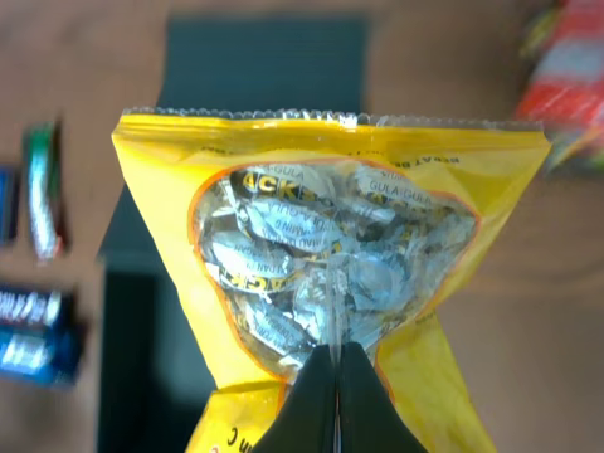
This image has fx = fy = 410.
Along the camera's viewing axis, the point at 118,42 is 431 mm out.
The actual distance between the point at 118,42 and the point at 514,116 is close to 396 mm.
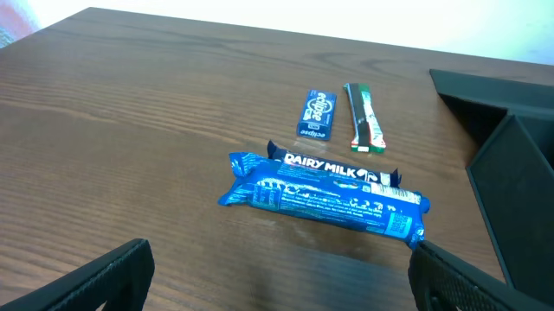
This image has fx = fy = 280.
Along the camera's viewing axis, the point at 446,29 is 537 mm out.
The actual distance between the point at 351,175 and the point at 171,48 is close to 411 mm.
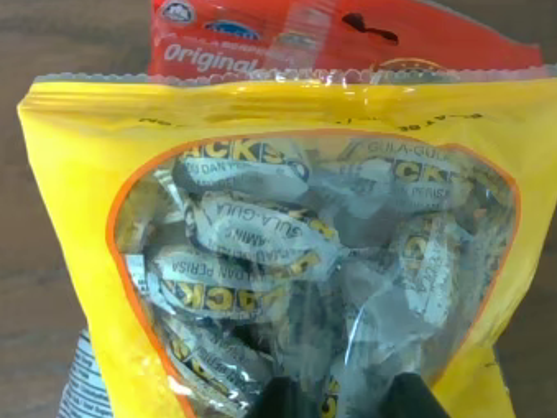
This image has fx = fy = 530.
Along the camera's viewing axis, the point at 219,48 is 161 mm out.
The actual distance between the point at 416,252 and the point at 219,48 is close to 95 mm.
